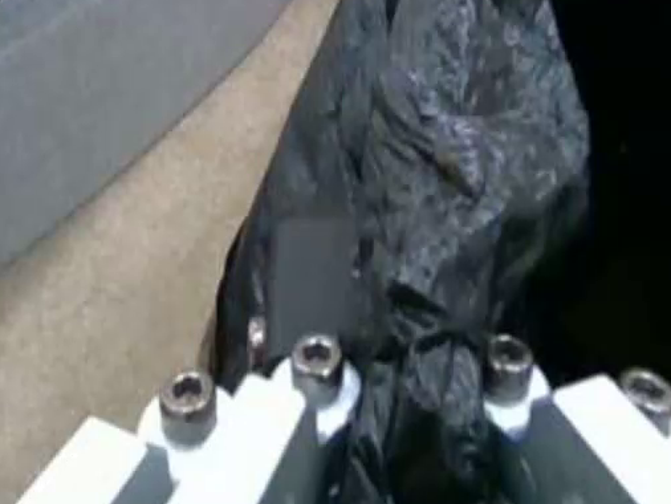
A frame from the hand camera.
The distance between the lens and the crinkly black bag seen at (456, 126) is 109 millimeters.
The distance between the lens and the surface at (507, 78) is 114 millimeters.
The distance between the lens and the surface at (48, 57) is 541 millimeters.
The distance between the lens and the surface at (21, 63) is 521 millimeters.
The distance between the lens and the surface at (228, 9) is 743 millimeters.
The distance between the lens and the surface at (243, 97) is 779 millimeters.
